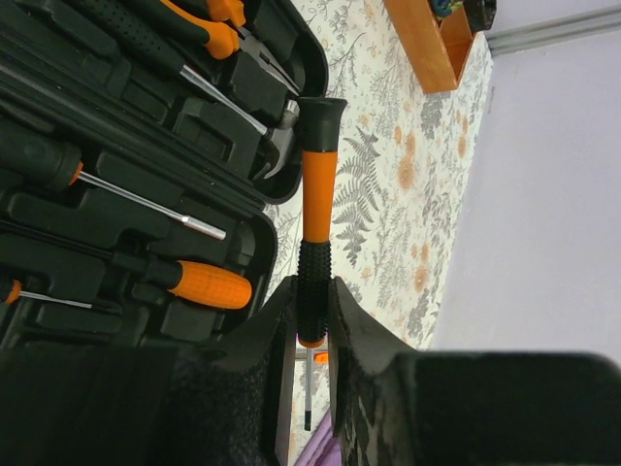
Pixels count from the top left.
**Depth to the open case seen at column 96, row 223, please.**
I'd say 7.9 inches.

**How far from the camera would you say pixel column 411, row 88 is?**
It's about 19.9 inches away.

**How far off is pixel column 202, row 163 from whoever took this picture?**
Somewhere near 9.3 inches.

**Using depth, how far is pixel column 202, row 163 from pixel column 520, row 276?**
Looks like 22.4 inches.

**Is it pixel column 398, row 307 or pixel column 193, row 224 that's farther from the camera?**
That would be pixel column 398, row 307.

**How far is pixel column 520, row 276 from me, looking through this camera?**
Approximately 24.4 inches.

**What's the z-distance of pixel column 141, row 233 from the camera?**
Estimated at 8.7 inches.

